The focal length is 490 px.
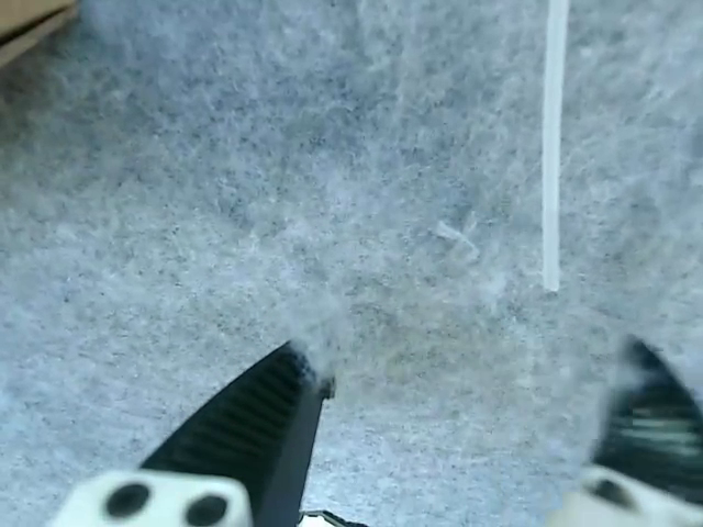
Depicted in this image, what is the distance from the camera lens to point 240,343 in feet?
0.574

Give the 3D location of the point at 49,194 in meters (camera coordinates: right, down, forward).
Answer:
(-0.086, -0.019, 0.142)

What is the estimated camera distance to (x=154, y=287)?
0.531 ft

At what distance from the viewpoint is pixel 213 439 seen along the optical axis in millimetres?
91

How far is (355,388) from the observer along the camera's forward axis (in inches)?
7.18

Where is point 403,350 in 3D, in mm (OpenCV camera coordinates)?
(18, 29, 165)

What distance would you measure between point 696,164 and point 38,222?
17.6cm

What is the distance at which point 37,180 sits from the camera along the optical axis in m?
0.139

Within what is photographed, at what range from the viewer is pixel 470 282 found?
0.142m

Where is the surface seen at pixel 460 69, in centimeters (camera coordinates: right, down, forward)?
(2.3, -4.0, 10.4)

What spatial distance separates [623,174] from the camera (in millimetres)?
114

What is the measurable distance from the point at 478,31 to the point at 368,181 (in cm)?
4.2

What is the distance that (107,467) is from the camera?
0.836ft

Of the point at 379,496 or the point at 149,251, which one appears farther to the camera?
the point at 379,496

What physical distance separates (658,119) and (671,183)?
1.8cm

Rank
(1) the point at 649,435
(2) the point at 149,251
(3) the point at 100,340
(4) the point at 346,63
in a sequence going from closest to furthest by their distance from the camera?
(1) the point at 649,435, (4) the point at 346,63, (2) the point at 149,251, (3) the point at 100,340

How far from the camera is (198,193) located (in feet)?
0.443

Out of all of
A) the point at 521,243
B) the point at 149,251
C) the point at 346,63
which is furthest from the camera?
the point at 149,251

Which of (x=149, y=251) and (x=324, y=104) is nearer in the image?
(x=324, y=104)

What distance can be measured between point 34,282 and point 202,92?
10.1cm

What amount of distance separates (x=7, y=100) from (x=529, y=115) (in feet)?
0.415

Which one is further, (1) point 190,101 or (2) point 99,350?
(2) point 99,350

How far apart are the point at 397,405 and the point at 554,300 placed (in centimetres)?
7.4
